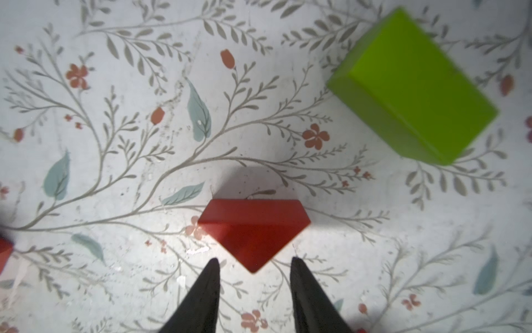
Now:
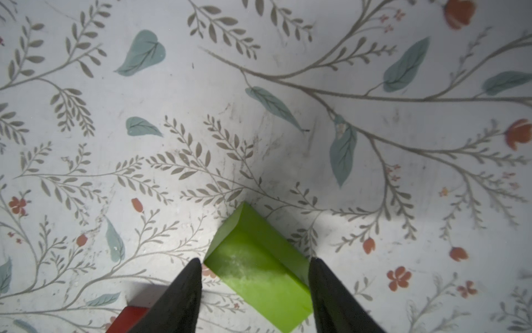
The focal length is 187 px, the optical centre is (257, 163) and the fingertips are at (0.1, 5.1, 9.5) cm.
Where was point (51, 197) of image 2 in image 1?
[120, 59]
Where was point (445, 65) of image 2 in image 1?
out of view
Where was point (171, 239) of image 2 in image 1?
[269, 101]
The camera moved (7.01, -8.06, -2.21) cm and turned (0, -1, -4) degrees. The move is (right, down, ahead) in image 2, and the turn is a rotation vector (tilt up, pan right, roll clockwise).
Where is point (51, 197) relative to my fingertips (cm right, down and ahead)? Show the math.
In image 1: (120, 59)
Lens distortion: small
Without the rotation = (120, 59) rotated by (0, 1, 4) degrees = (132, 51)
Disparity in y = 51 − 197 = -146 px
Pixels from centre = 51 − 163 = -112 px
Depth = (focal length × move down − pixels from centre × move ahead) ÷ disparity = (187 × (-8.06) − (-112) × (-2.21)) ÷ (-146) = (-1507.22 − 247.52) ÷ (-146) = -1754.74 ÷ (-146) = 12.0 cm
Right of the camera = (x − centre x) × depth ÷ focal length = (51 − 257) × 12.0 ÷ 187 = -13.2 cm
Down from the camera = (y − centre y) × depth ÷ focal length = (197 − 163) × 12.0 ÷ 187 = 2.2 cm
Offset = (right, down, depth) − fingertips = (-13.2, 2.2, 12.0) − (0.1, 5.1, 9.5) = (-13.3, -2.9, 2.5) cm
Between the fingers? no
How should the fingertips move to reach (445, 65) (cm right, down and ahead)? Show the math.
In image 1: out of view, so can't triangulate
Depth by eye ≈ 10.3 cm
Right of the camera ≈ 10.4 cm
Down from the camera ≈ -5.0 cm
Offset = (right, down, depth) − fingertips = (10.4, -5.0, 10.3) − (0.1, 5.1, 9.5) = (10.3, -10.1, 0.8) cm
Between the fingers? no
